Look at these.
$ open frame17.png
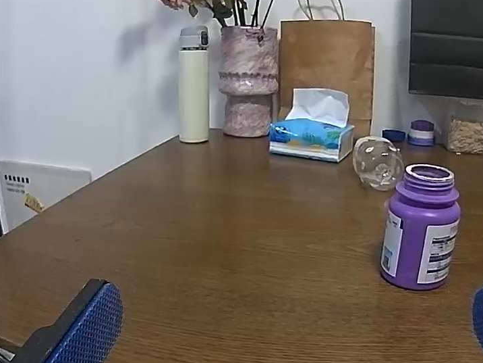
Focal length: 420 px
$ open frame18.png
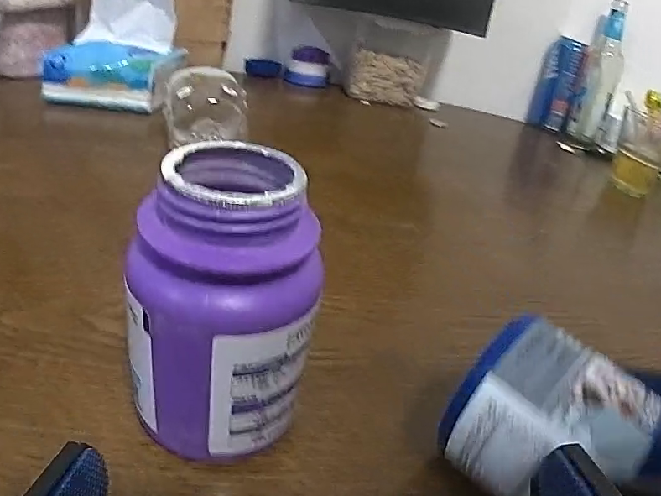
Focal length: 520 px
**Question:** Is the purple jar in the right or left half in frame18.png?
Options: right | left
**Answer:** left

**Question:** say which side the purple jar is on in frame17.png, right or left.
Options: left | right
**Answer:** right

